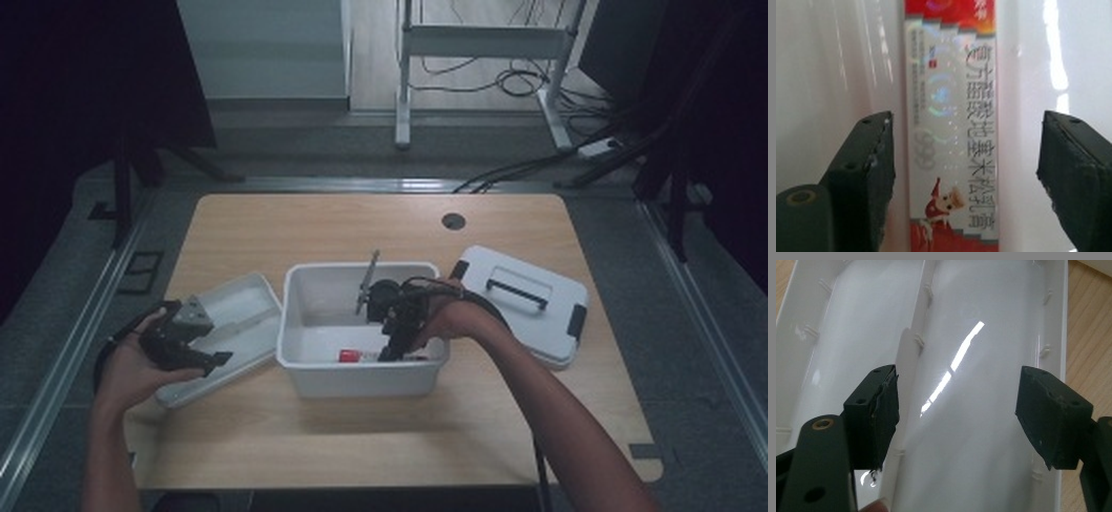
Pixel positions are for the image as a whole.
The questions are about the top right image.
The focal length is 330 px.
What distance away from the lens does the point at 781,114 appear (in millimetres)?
178

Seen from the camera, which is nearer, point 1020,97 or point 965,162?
point 965,162

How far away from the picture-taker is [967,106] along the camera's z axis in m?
0.15

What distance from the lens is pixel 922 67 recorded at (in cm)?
14.9

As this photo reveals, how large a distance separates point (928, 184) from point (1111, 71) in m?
0.11

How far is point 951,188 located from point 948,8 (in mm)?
80

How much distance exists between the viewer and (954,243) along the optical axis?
15.3 centimetres

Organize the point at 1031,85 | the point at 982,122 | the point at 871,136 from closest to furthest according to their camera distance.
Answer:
the point at 871,136, the point at 982,122, the point at 1031,85

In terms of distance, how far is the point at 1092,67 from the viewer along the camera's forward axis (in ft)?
0.55

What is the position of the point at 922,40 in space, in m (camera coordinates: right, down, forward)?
(-0.010, -0.038, 0.147)

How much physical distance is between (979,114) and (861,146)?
0.07m

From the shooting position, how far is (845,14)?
0.17 m

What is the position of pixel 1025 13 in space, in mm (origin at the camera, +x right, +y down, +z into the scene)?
(41, -57, 166)

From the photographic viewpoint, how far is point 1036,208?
0.17 metres

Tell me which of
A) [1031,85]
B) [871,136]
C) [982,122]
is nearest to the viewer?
[871,136]

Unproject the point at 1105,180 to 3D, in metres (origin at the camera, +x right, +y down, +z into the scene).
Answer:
(0.034, 0.012, 0.071)

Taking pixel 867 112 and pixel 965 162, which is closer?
pixel 965 162

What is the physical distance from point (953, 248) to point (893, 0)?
0.411 feet

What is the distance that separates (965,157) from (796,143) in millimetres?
94

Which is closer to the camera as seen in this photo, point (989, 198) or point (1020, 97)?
point (989, 198)

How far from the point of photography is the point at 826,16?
172mm

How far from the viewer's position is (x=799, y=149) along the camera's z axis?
0.587 ft
